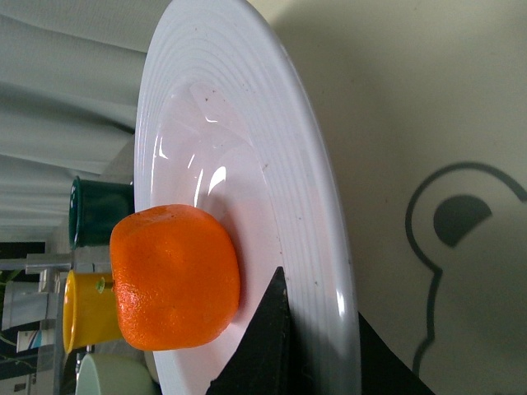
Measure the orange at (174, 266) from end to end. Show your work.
Actual size ≈ 6.7 cm
Edge pixels: (168, 205), (182, 347)
Size in the image = sqrt((182 - 168)^2 + (347 - 205)^2) = 143 px
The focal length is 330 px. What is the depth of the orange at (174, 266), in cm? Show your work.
Distance = focal length * actual size / size in the image = 330 * 6.7 / 143 = 15.5 cm
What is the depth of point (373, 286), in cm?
11.9
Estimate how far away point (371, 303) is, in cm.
12.0
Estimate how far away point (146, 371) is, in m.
0.272
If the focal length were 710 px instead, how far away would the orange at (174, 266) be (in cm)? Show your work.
Distance = focal length * actual size / size in the image = 710 * 6.7 / 143 = 33.3 cm
